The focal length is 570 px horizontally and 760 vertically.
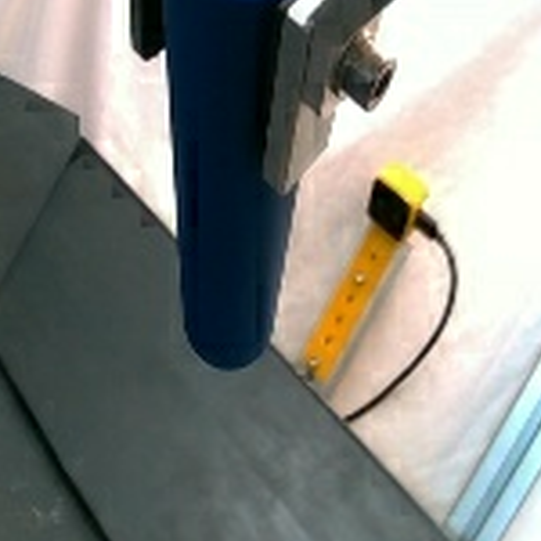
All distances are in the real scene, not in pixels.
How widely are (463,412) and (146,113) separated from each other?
18.19 inches

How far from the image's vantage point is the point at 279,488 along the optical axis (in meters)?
0.488

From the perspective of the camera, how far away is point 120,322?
0.546 meters

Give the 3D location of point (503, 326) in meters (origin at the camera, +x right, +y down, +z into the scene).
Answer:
(0.218, 0.038, 0.577)

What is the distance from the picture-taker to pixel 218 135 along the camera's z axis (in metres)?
0.145

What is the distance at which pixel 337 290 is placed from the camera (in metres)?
0.595

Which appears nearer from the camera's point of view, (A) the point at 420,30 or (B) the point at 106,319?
(B) the point at 106,319

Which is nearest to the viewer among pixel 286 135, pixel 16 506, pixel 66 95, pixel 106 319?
pixel 286 135

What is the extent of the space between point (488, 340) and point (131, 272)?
0.353 meters

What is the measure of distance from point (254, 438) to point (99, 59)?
19.70 inches

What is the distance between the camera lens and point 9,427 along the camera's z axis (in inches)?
18.64

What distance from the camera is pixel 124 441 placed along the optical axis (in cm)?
49.0

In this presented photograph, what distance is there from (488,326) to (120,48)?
0.540 metres

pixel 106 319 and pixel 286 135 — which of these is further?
pixel 106 319

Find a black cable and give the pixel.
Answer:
(456, 283)

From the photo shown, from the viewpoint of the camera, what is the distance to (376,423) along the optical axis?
0.608 m

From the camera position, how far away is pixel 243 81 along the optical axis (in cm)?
13.2

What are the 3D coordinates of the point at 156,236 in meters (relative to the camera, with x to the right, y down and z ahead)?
(-0.124, -0.028, 0.605)
